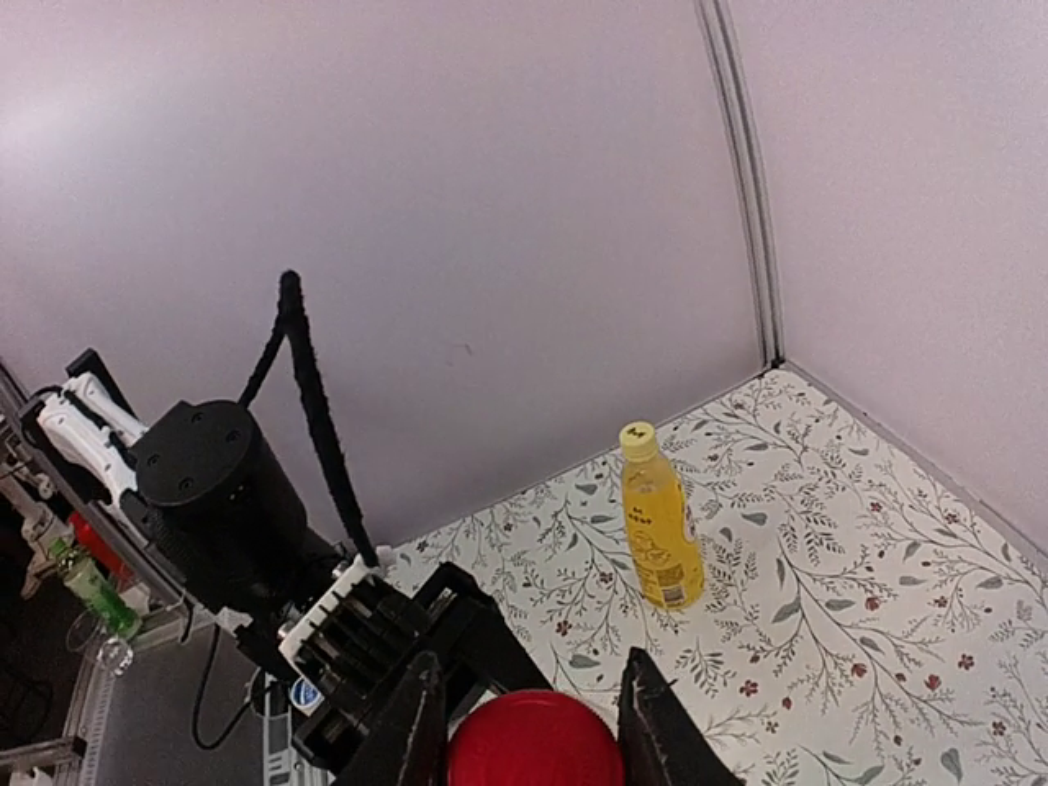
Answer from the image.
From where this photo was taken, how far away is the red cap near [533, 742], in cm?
7.9 centimeters
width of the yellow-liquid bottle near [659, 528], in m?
0.053 meters
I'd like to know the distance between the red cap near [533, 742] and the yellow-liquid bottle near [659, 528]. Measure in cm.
40.8 centimeters
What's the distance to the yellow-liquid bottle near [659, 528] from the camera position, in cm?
46.5 centimeters
